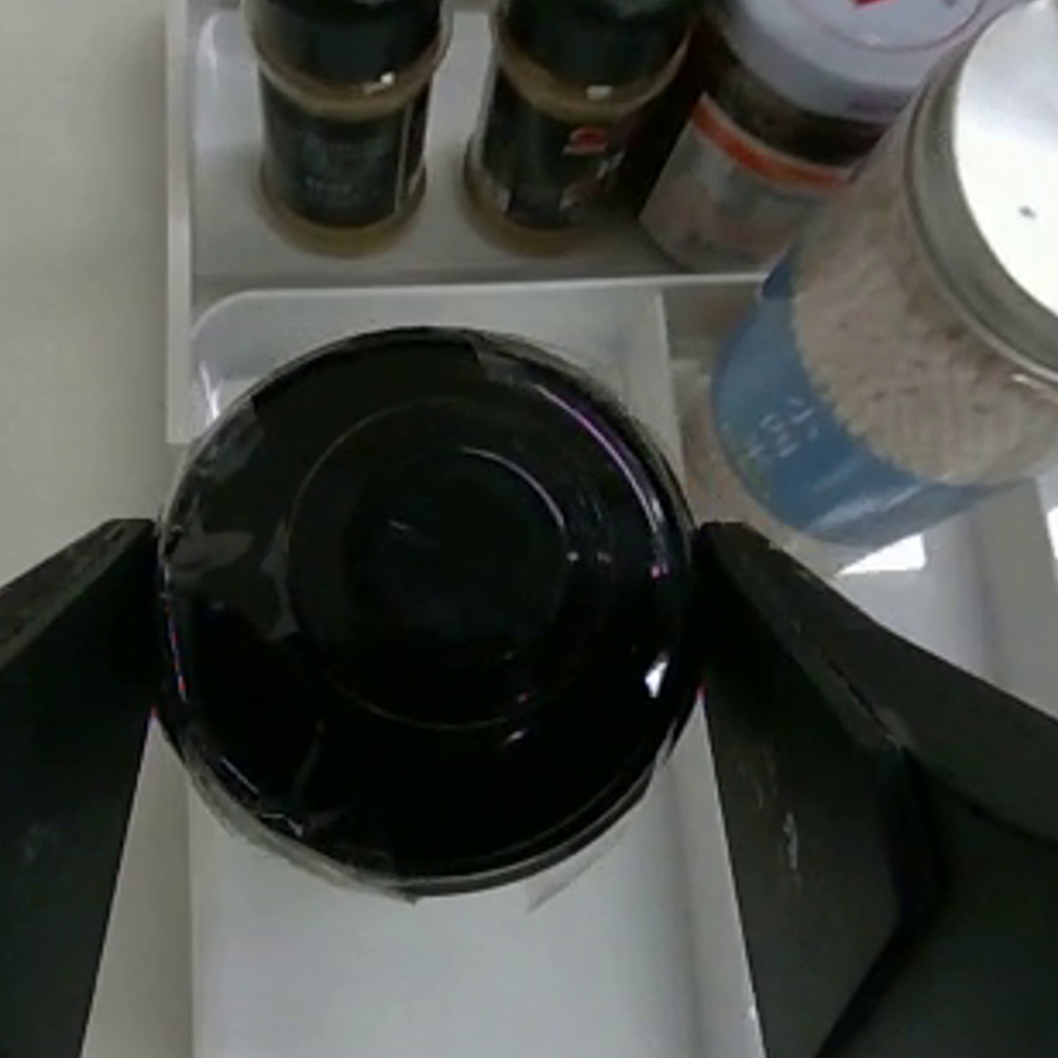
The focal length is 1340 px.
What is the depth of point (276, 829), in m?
0.13
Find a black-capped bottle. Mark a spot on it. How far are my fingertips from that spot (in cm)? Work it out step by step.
Where the fingertips would meet: pixel (427, 556), depth ≈ 14.9 cm
Black-capped bottle: pixel (431, 606), depth ≈ 13.1 cm
Forward = object depth − fingertip depth = 13.1 − 14.9 = -1.8 cm
Right of the fingertips ≈ 0.1 cm
Down from the fingertips ≈ 0.3 cm
Straight-line distance = √(forward² + right² + down²) = √((-1.8)² + 0.1² + 0.3²) = 1.8 cm
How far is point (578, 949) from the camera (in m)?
0.28
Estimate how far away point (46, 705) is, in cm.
11.2
